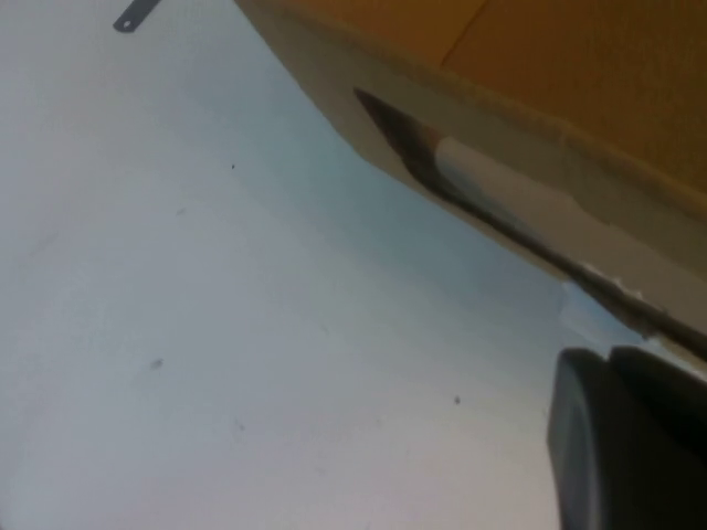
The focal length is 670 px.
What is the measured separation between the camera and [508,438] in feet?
1.18

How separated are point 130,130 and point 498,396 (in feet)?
1.20

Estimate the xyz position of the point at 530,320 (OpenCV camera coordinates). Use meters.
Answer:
(0.108, 0.028, 0.387)

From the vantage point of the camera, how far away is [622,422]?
0.249 ft

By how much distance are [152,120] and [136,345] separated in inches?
7.86

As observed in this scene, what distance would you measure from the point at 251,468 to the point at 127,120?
319mm

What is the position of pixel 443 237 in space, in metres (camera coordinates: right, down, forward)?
(0.063, -0.022, 0.428)

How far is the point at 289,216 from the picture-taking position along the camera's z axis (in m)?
0.47

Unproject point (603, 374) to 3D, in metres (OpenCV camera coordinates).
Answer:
(0.037, 0.015, 0.096)

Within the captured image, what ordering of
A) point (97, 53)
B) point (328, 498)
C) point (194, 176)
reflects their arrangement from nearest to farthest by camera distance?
point (328, 498)
point (194, 176)
point (97, 53)

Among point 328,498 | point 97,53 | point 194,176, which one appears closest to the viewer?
point 328,498

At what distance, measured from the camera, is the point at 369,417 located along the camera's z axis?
0.38 metres

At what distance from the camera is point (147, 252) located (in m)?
0.48

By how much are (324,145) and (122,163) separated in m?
0.17

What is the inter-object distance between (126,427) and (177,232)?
143 millimetres

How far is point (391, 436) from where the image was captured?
37.5cm

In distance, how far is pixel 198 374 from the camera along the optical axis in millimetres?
425

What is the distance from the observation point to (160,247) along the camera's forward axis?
1.580ft

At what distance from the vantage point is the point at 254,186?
0.49 m

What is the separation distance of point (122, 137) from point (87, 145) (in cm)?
3.1

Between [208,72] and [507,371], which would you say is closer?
[507,371]

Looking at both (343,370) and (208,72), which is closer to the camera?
(343,370)
